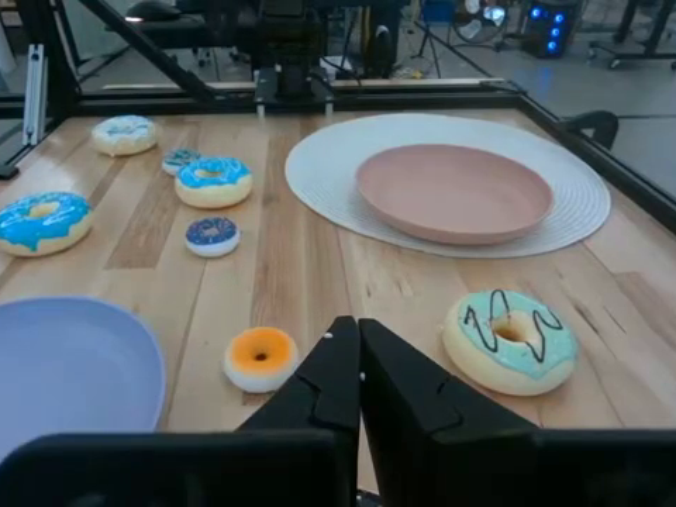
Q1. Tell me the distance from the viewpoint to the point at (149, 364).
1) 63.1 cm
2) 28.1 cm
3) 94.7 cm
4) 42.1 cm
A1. 2

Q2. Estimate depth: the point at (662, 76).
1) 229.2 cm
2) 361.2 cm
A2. 2

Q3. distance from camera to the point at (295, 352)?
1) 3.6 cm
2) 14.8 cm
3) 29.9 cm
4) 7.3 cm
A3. 3

